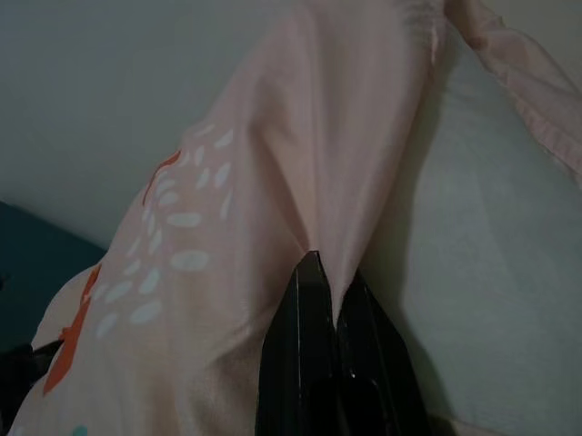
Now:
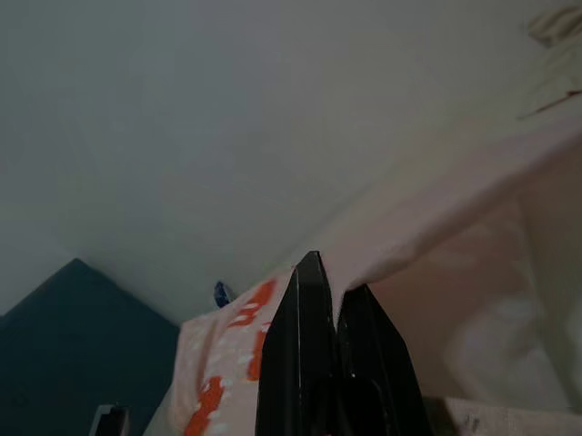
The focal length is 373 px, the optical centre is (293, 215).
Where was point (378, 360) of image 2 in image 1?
on the gripper
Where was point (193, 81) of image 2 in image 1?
out of view
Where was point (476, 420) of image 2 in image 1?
on the gripper
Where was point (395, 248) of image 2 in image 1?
moved
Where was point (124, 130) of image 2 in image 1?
out of view
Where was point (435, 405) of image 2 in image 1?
on the gripper
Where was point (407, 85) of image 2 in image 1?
out of view
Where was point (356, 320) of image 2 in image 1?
on the gripper
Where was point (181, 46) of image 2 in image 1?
out of view
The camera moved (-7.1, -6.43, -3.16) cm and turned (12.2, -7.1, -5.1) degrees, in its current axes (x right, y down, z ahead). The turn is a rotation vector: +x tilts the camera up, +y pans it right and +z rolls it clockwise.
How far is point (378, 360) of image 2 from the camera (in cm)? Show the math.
In image 1: it moves with the camera, so can't triangulate
Depth ≈ 7.0 cm
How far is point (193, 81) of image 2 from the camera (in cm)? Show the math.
In image 1: out of view, so can't triangulate
Depth ≈ 86.1 cm
